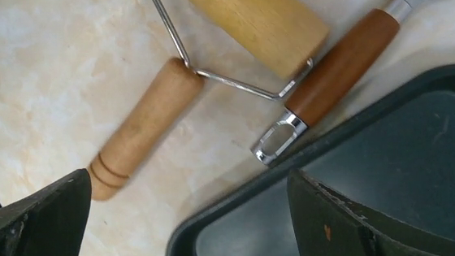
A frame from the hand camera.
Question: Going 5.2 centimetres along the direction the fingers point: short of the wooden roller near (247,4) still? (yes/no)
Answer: yes

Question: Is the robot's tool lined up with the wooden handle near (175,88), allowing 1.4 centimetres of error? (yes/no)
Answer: no

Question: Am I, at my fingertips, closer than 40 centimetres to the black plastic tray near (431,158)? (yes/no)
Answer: yes

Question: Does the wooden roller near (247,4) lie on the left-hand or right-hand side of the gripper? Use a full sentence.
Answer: Measured against the claw, the wooden roller near (247,4) lies right.

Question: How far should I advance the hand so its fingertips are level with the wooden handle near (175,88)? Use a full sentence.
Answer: Moving straight along its axis, the tool tip reaches the level of the wooden handle near (175,88) after 7.7 centimetres.

